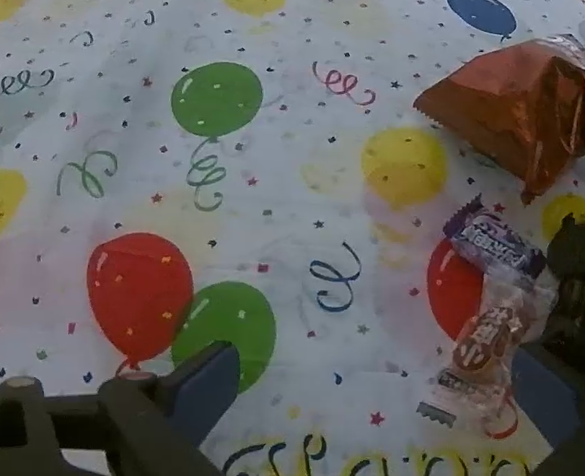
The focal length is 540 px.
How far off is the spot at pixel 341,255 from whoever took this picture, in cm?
19.8
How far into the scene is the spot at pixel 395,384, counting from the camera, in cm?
17.0
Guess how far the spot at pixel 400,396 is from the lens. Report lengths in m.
0.168
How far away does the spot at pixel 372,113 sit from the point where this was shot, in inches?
9.6
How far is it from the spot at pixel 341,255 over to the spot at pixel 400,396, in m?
0.057
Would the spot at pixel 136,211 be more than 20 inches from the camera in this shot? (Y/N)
N
